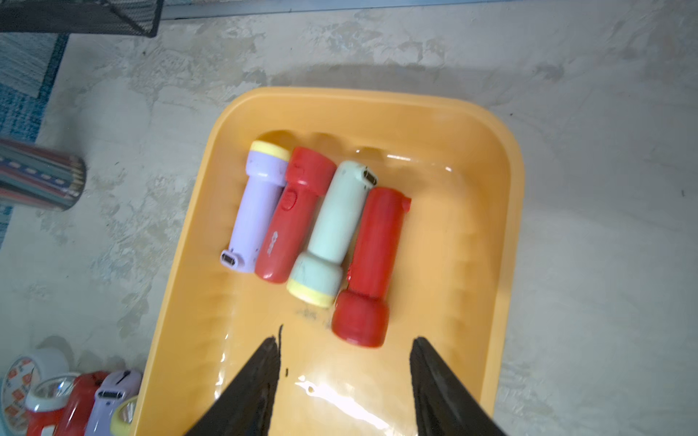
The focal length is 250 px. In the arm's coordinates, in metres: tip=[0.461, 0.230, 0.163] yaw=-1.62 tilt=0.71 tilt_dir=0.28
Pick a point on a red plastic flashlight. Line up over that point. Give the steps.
Red plastic flashlight: pixel (360, 320)
Where the gripper would land: (381, 312)
Gap right in the picture ≈ -0.016 m
Gap up in the picture ≈ -0.006 m
Picture right, in the arm's axes = (cos(yaw), sin(yaw)) = (cos(-1.62), sin(-1.62)) = (-0.049, -0.999)
Picture up, in the arm's axes = (-sin(yaw), cos(yaw)) = (0.999, -0.049)
Move = gap right × picture right + gap up × picture up = -0.016 × (-0.049, -0.999) + (-0.006) × (0.999, -0.049) = (-0.005, 0.016) m
Target = tip + move = (0.461, 0.230) + (-0.005, 0.016) = (0.456, 0.246) m
Length of the move = √((-0.005)² + 0.016²) = 0.017 m
Lined up before moving (within 0.02 m)? 0.017 < 0.02, so yes
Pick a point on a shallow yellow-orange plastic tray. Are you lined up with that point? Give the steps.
Shallow yellow-orange plastic tray: pixel (437, 149)
Where the gripper would land: (381, 312)
Gap right in the picture ≈ 0.051 m
Gap up in the picture ≈ 0.128 m
Picture right, in the arm's axes = (cos(yaw), sin(yaw)) = (cos(-1.62), sin(-1.62)) = (-0.049, -0.999)
Picture up, in the arm's axes = (-sin(yaw), cos(yaw)) = (0.999, -0.049)
Move = gap right × picture right + gap up × picture up = 0.051 × (-0.049, -0.999) + 0.128 × (0.999, -0.049) = (0.125, -0.057) m
Target = tip + move = (0.461, 0.230) + (0.125, -0.057) = (0.586, 0.173) m
Length of the move = √(0.125² + (-0.057)²) = 0.137 m
Lined up (within 0.02 m)? 0.137 ≥ 0.02, so no
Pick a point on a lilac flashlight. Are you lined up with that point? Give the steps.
Lilac flashlight: pixel (267, 158)
Where the gripper would land: (381, 312)
Gap right in the picture ≈ -0.105 m
Gap up in the picture ≈ 0.129 m
Picture right, in the arm's axes = (cos(yaw), sin(yaw)) = (cos(-1.62), sin(-1.62)) = (-0.049, -0.999)
Picture up, in the arm's axes = (-sin(yaw), cos(yaw)) = (0.999, -0.049)
Move = gap right × picture right + gap up × picture up = -0.105 × (-0.049, -0.999) + 0.129 × (0.999, -0.049) = (0.134, 0.099) m
Target = tip + move = (0.461, 0.230) + (0.134, 0.099) = (0.595, 0.329) m
Length of the move = √(0.134² + 0.099²) = 0.167 m
Lined up (within 0.02 m)? 0.167 ≥ 0.02, so no
